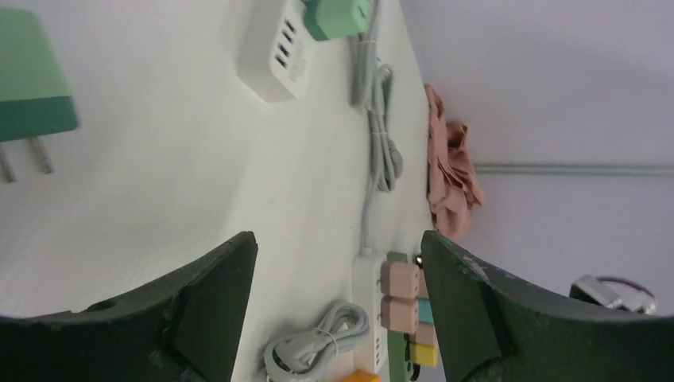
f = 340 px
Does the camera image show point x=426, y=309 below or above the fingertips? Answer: below
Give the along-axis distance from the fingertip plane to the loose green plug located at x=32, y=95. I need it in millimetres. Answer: ~27 millimetres
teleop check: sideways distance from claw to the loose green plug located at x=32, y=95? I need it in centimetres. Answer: 11.2 centimetres to the left
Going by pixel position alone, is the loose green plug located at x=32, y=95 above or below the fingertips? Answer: above
